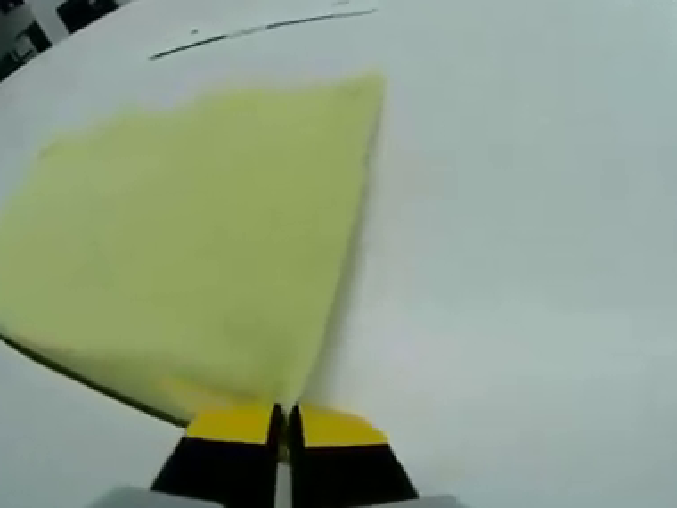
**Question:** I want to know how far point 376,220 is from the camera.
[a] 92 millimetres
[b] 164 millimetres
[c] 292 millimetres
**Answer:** b

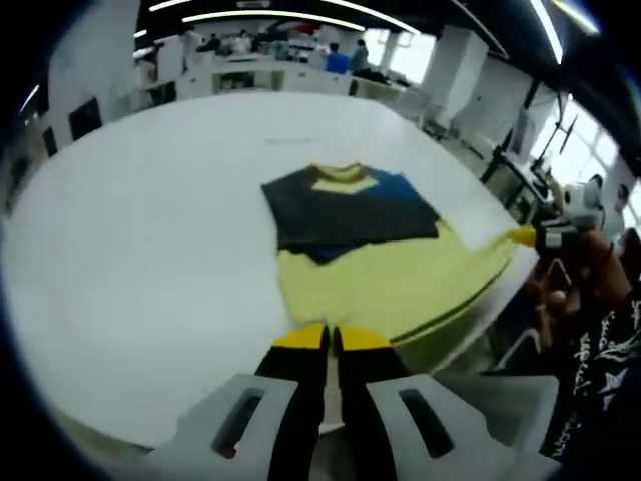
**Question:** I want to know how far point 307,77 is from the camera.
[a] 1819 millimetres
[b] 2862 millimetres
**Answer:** a

